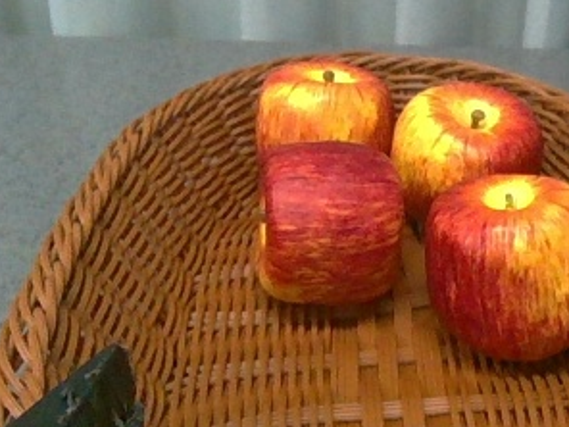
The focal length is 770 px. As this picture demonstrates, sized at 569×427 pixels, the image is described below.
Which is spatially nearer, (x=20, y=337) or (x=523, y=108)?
(x=20, y=337)

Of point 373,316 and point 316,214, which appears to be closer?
point 316,214

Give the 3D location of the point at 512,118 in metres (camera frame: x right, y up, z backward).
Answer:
(0.103, 0.043, -0.337)

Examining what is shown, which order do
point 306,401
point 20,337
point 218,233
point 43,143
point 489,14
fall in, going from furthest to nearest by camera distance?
point 489,14
point 43,143
point 218,233
point 306,401
point 20,337

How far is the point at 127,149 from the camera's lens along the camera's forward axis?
34.9 centimetres

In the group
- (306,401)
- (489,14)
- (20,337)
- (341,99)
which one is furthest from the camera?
(489,14)

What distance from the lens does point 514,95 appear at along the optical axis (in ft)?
1.273

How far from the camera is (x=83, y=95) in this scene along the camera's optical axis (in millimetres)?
573

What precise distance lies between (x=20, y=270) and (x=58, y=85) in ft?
0.786

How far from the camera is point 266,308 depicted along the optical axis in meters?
0.332

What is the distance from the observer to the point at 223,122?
0.405 meters

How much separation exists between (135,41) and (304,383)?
45.7cm

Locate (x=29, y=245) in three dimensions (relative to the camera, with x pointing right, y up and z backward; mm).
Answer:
(-128, -16, -406)

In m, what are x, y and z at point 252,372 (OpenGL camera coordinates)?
(-0.011, -0.060, -0.298)

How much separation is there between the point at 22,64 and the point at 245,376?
0.430 m

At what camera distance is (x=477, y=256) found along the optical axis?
261 millimetres

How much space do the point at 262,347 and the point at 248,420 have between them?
3.9 centimetres

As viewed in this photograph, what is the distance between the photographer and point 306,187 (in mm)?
291

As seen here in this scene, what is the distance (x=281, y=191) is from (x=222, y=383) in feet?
0.247

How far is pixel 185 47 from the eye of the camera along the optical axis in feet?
2.170

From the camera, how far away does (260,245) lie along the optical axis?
0.309 m

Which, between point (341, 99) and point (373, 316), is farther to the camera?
point (341, 99)

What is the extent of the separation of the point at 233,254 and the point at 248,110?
0.086 meters
